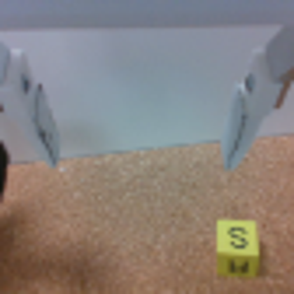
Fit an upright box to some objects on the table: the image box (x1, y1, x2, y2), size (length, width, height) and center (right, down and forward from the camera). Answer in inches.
yellow letter cube: [217, 220, 259, 276]; [1.4, 1.3, 1.4]; [3.1, 3.6, 12.8] in

